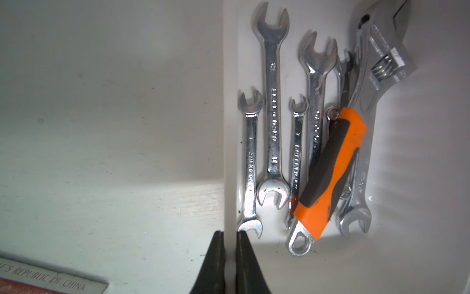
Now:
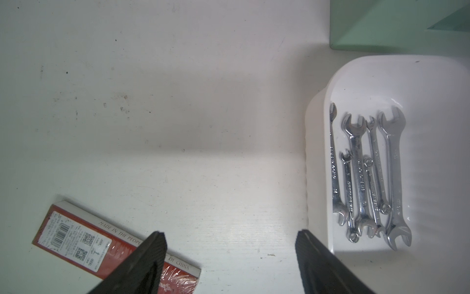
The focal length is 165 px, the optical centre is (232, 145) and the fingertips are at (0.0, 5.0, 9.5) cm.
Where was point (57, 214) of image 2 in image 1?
out of view
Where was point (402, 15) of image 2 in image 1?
out of view
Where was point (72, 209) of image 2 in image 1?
out of view
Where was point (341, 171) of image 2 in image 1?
[288, 129]
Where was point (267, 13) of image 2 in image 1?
out of view
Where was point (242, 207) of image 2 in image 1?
[154, 199]
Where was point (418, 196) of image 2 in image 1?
[389, 168]
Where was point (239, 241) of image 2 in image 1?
[158, 244]
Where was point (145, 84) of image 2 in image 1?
out of view
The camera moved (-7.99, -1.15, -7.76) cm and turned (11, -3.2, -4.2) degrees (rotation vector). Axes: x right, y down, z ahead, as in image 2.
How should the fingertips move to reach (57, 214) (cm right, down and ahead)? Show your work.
In image 1: out of view, so can't triangulate
Depth by eye ≈ 19.0 cm
Right of the camera ≈ -20.4 cm
Down from the camera ≈ 7.5 cm
From the fingertips = (right, down, depth) - fingertips = (-20.4, 7.5, 19.0) - (0.0, 5.0, 9.5) = (-20.4, 2.5, 9.5) cm
Between the fingers? no
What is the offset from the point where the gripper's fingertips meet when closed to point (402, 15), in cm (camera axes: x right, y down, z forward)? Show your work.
In image 1: out of view, so can't triangulate
Depth by eye ≈ 16.6 cm
Right of the camera ≈ 17.2 cm
Down from the camera ≈ -12.3 cm
From the fingertips = (right, down, depth) - fingertips = (17.2, -12.3, 16.6) - (0.0, 5.0, 9.5) = (17.2, -17.3, 7.1) cm
Between the fingers? no
